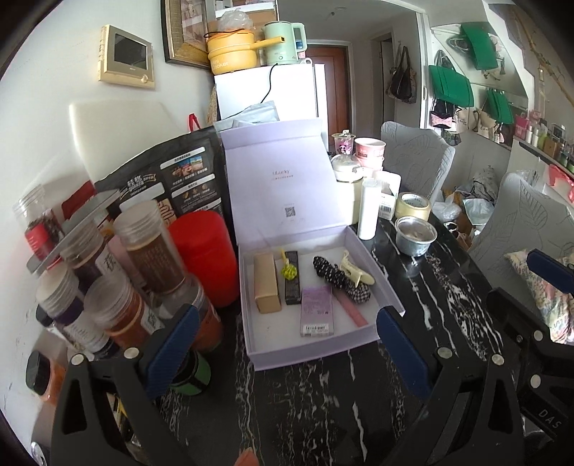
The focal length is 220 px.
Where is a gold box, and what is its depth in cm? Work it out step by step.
Location: (266, 287)
Edges: (254, 284), (276, 281)
Size in pixels = √((276 − 254)² + (284 − 281)²) = 22 px
True size ≈ 3.7 cm
Depth = focal length × true size / size in pixels = 220 × 3.7 / 22 = 37.0 cm
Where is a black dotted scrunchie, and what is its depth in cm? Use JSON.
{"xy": [332, 274], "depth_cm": 35.9}
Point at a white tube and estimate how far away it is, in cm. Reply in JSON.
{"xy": [370, 212], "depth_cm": 44.1}
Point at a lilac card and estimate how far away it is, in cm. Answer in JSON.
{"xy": [316, 315], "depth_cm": 32.2}
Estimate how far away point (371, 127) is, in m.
2.780
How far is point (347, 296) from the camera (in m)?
0.351
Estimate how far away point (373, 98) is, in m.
2.431
